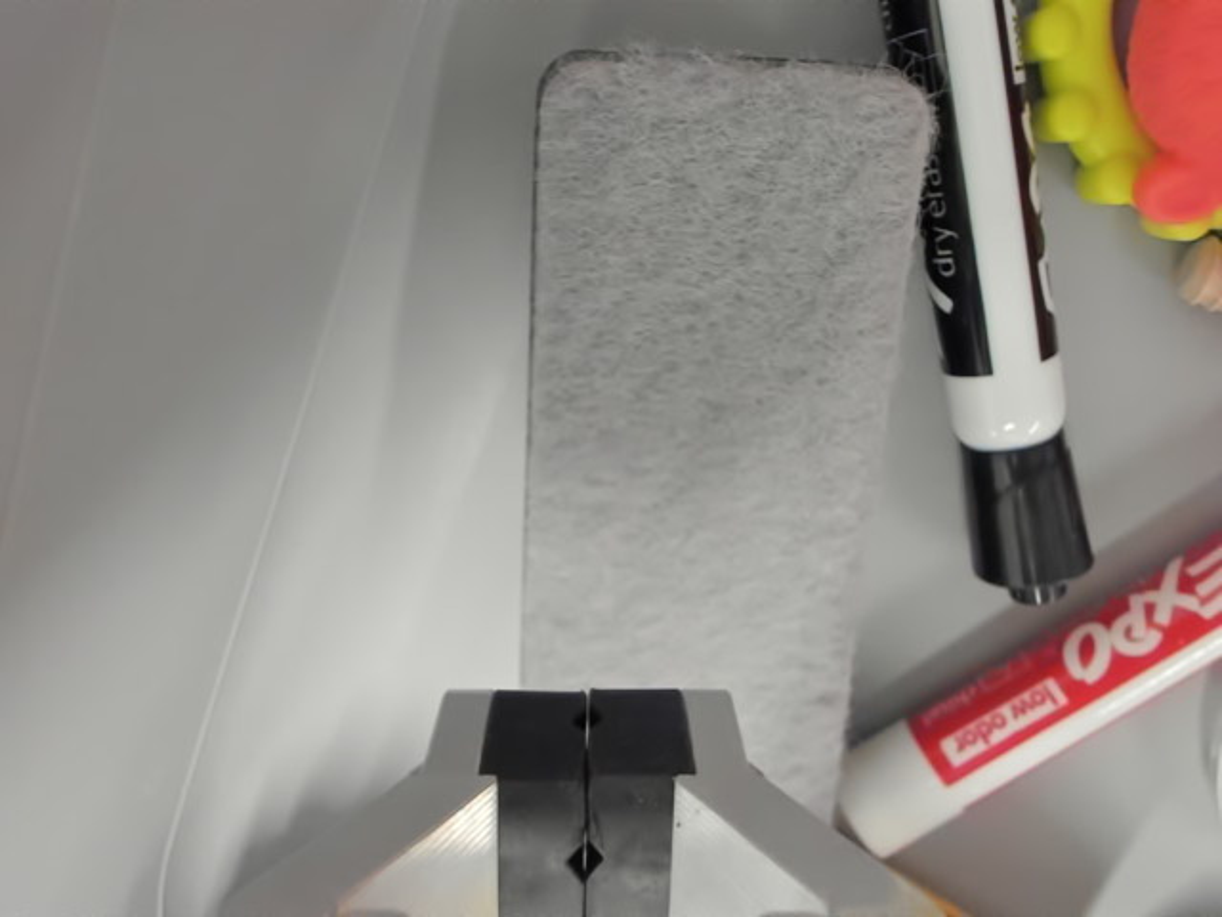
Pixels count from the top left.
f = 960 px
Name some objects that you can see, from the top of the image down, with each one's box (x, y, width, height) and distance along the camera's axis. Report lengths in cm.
yellow and red toy: [1025, 0, 197, 241]; 13.5 cm
black dry erase marker: [882, 0, 210, 604]; 14.1 cm
gray felt eraser: [523, 52, 407, 764]; 13.0 cm

